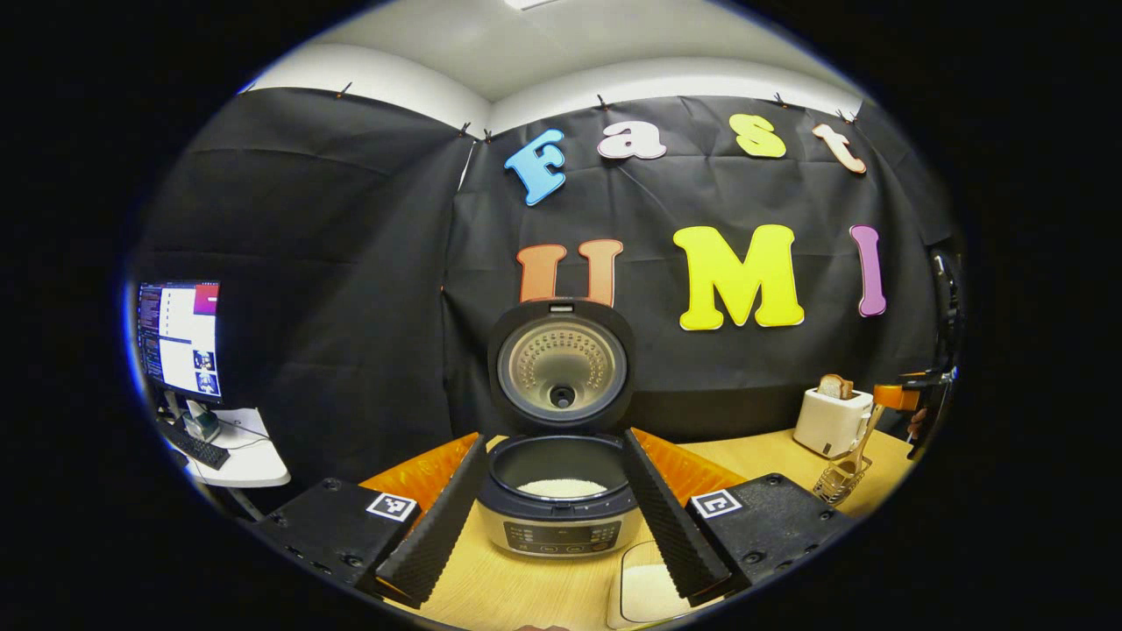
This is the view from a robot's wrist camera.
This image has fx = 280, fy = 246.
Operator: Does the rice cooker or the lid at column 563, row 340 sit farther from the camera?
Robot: the lid
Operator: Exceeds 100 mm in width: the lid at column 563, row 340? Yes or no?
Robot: yes
